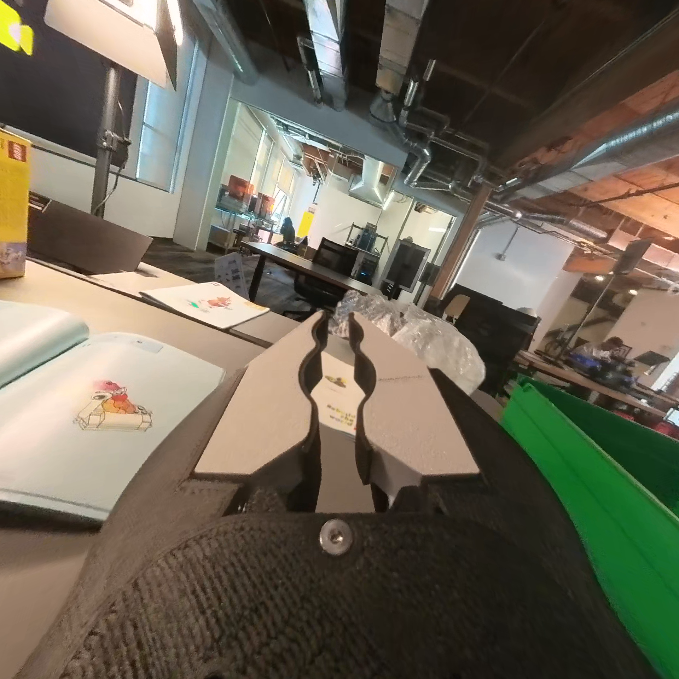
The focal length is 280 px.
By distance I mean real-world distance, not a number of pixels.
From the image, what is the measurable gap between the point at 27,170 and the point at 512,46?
441.6 cm

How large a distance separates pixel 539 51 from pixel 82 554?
463.2 centimetres

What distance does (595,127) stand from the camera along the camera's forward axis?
3203mm

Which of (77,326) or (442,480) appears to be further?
(77,326)

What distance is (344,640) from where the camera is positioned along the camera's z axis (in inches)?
1.55

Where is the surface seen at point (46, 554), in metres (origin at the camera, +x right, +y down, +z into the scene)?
(-0.122, 0.089, 0.118)

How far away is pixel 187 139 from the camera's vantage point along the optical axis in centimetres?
436.8

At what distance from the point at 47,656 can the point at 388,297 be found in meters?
2.03

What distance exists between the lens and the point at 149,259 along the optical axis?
3.45 meters

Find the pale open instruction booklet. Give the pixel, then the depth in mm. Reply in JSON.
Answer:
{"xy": [92, 404], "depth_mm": 178}

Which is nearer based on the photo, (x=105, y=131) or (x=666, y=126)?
(x=105, y=131)

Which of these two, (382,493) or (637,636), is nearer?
(637,636)

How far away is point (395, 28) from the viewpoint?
2522mm

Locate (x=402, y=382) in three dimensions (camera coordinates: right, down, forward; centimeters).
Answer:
(2.0, 1.4, 8.9)

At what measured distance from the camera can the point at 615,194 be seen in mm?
4291

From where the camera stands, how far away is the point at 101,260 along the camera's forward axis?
452 millimetres

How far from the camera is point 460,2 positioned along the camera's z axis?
2692 mm

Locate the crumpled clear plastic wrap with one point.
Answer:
[422, 334]

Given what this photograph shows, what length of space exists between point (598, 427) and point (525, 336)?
5.737ft
